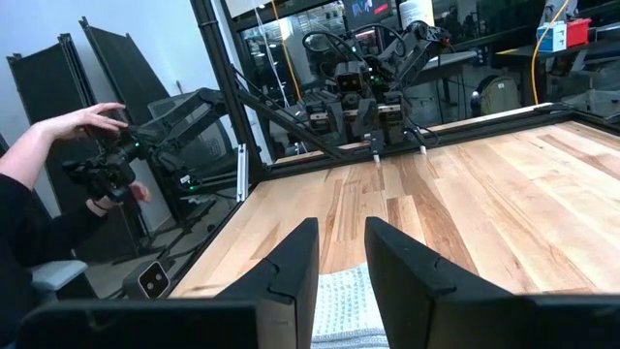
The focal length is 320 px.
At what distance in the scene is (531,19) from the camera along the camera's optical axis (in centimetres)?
283.0

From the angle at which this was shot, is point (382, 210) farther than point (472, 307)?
Yes

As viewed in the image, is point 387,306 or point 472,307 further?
point 387,306

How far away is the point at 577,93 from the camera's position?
9.143 ft

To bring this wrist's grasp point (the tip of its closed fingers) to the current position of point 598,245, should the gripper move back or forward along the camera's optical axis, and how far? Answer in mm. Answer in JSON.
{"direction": "forward", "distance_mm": 217}

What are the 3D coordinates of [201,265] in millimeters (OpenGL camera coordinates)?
(-181, -140, -494)

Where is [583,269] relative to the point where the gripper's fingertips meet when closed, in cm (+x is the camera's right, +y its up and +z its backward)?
(24.9, -7.2, -19.3)

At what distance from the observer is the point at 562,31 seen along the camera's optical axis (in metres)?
1.945

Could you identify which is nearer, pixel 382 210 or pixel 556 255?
pixel 556 255

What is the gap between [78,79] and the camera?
253.0cm

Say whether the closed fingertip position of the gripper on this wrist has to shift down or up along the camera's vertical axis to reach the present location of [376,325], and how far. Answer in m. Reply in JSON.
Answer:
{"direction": "down", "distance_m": 0.118}

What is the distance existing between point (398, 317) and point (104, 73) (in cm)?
304.5

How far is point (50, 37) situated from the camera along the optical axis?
8.470ft

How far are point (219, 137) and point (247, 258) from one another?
228.4 cm

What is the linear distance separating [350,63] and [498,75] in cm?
296.7

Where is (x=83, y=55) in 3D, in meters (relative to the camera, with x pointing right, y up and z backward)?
(-1.916, 0.993, -2.554)

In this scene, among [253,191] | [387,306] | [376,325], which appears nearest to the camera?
[387,306]

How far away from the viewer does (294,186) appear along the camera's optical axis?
0.730 m

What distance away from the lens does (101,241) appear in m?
2.643

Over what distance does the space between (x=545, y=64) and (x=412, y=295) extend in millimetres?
2882

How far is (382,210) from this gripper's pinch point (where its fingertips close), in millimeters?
418

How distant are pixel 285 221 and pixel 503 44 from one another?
3403 mm

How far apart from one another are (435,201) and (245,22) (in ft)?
13.304

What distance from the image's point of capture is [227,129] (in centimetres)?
261.2

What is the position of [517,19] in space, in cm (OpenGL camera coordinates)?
(187.8, 146.4, -290.4)

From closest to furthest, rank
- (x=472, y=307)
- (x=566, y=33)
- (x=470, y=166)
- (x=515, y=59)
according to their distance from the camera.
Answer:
(x=472, y=307) → (x=470, y=166) → (x=566, y=33) → (x=515, y=59)

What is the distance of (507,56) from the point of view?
253.6 cm
